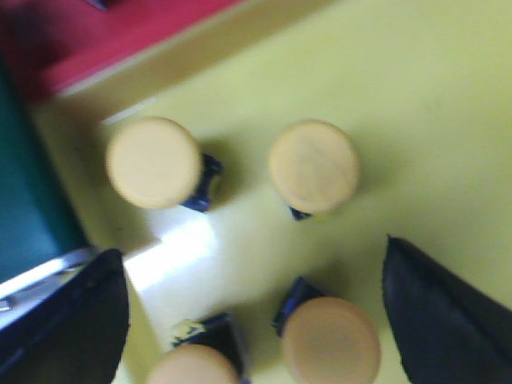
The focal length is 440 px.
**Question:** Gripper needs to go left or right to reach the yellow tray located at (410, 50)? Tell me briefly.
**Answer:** Right, as far as I can tell.

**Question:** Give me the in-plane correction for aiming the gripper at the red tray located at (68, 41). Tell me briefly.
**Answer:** About 4.5 inches left and 1.6 inches up.

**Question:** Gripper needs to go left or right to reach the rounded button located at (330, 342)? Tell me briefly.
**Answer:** For the rounded button located at (330, 342), it's right.

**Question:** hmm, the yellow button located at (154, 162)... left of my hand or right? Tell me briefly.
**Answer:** Left!

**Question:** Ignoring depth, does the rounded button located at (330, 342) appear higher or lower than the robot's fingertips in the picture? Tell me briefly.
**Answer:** In the picture, the rounded button located at (330, 342) appears lower than the robot's fingertips.

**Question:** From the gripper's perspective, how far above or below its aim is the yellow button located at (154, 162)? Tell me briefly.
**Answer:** 0.2 inches up in the wrist view.

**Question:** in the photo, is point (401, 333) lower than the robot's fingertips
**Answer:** Yes.

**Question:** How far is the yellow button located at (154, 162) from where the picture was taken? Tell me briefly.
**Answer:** Depth: 7.1 inches.

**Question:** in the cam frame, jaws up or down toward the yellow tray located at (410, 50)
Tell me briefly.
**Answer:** Up, toward the yellow tray located at (410, 50).

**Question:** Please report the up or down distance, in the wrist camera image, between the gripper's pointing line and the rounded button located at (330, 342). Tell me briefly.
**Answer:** 2.2 inches down in the wrist view.

